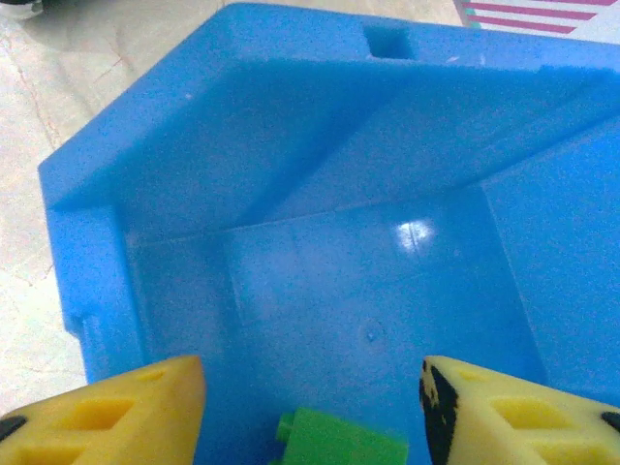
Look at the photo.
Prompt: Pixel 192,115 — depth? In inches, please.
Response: Depth: 2.7 in.

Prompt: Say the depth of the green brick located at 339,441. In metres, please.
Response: That's 0.133 m.

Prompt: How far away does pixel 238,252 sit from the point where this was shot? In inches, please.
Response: About 6.4 in from the camera.

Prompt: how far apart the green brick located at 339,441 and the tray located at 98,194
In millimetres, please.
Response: Roughly 112 mm.

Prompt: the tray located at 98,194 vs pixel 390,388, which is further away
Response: My answer is pixel 390,388.

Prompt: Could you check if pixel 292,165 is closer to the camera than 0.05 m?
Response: No.

